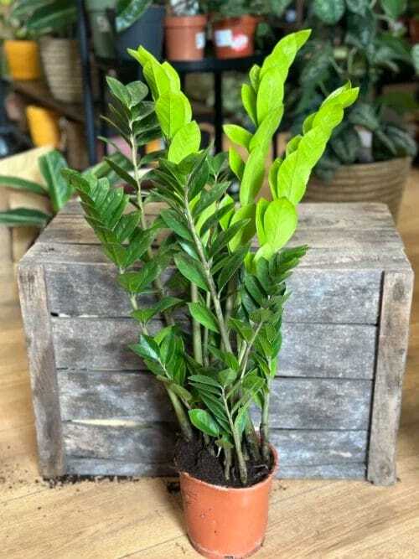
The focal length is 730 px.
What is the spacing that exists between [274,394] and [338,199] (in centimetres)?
136

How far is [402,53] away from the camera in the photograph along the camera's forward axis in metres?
2.47

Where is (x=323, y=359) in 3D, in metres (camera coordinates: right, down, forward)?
(0.21, 0.15, 1.36)

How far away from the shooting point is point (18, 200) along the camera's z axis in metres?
2.47

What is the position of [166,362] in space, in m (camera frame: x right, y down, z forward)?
(-0.07, 0.14, 1.20)

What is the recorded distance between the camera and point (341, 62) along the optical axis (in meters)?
2.70

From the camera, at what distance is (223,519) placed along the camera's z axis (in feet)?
4.01

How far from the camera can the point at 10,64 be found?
12.6 ft

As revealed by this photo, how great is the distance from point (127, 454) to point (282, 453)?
309 mm

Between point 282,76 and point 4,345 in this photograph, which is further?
point 4,345

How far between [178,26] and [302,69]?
0.43 meters

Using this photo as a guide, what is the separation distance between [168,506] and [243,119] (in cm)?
167

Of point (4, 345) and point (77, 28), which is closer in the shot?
point (4, 345)

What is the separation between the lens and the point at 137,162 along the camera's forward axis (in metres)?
1.25

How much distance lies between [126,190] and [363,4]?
3.16 feet

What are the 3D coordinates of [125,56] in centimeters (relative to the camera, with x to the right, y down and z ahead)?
(-28, -73, 240)

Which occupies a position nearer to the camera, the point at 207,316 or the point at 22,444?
the point at 207,316

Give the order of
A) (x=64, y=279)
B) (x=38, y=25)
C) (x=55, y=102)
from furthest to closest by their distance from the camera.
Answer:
(x=55, y=102) → (x=38, y=25) → (x=64, y=279)

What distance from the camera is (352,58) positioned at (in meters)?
2.56

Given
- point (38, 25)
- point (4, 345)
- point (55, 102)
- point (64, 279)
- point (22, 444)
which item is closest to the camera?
point (64, 279)

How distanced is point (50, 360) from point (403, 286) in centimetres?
66

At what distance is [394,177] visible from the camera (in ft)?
8.72

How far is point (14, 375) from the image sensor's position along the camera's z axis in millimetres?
1885
